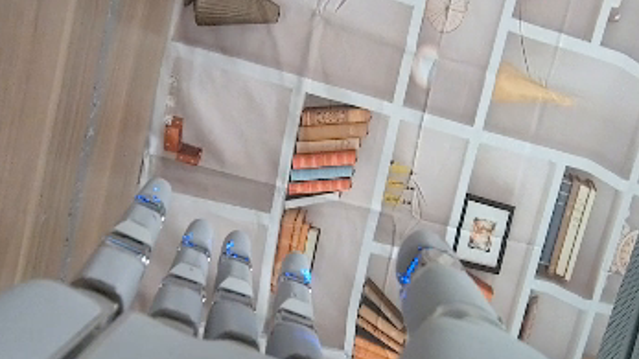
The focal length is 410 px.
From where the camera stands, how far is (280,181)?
24.82 inches

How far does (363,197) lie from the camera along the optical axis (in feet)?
2.188

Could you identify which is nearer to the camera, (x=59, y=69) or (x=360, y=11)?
(x=59, y=69)

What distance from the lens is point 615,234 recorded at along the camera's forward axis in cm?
79.5

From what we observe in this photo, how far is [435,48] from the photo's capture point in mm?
688

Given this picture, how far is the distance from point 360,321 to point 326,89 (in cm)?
34.6

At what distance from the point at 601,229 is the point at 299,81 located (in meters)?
0.579

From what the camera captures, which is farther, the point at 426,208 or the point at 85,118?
the point at 426,208

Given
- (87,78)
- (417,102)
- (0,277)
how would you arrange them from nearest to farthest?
1. (0,277)
2. (87,78)
3. (417,102)

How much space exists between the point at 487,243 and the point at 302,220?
0.319 m

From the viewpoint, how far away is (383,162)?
2.210ft

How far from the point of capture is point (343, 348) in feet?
2.185

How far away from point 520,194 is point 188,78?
56.1 centimetres

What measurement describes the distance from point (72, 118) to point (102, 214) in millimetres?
150

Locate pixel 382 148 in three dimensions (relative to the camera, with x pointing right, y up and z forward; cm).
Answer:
(9.2, 4.0, 67.2)

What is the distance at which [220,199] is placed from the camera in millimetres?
606

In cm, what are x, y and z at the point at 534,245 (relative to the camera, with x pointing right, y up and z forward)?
(36.1, -11.1, 75.3)

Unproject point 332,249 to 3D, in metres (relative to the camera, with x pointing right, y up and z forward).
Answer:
(0.018, -0.105, 0.656)

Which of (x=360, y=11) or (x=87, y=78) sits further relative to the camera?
(x=360, y=11)

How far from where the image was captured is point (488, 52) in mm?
712

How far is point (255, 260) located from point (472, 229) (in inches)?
14.35

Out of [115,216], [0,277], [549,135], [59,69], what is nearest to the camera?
[0,277]

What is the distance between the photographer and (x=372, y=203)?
671 millimetres
